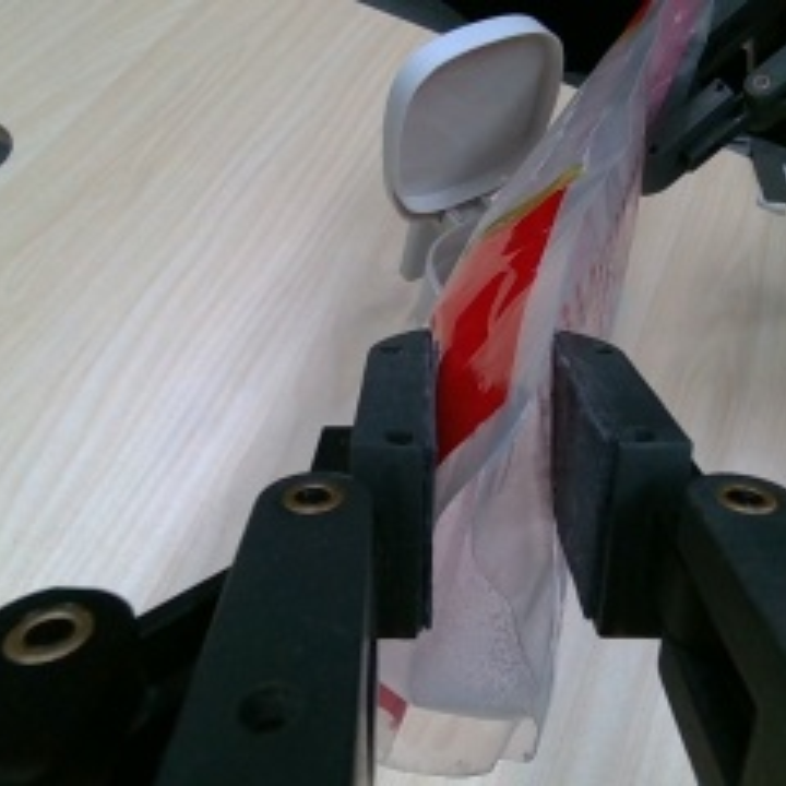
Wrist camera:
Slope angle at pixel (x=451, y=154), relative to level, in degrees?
83 deg.

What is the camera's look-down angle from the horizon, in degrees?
63 deg.

